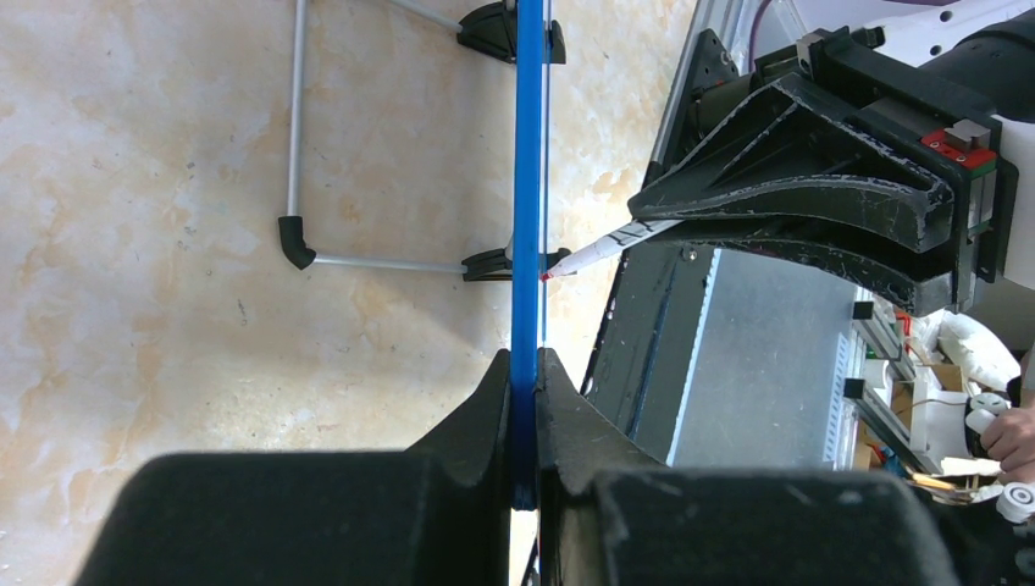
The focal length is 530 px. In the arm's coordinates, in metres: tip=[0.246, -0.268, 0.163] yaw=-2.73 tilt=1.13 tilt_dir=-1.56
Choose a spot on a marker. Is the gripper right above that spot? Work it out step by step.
Marker: pixel (637, 231)
Going straight down, the gripper lands at: (333, 357)
Gap right in the image ≈ 0.095 m
Gap up in the image ≈ 0.059 m
Image right, in the arm's axes = (cos(yaw), sin(yaw)) = (cos(-2.73), sin(-2.73)) = (-0.916, -0.400)
Image up, in the arm's axes = (-sin(yaw), cos(yaw)) = (0.400, -0.916)
Move = gap right * image right + gap up * image up = 0.095 * (-0.916, -0.400) + 0.059 * (0.400, -0.916) = (-0.063, -0.092) m
Target = tip + move = (0.246, -0.268) + (-0.063, -0.092) = (0.183, -0.360) m
Length of the move = sqrt((-0.063)^2 + (-0.092)^2) = 0.112 m
Lined up (within 0.02 m)? 0.112 >= 0.02, so no
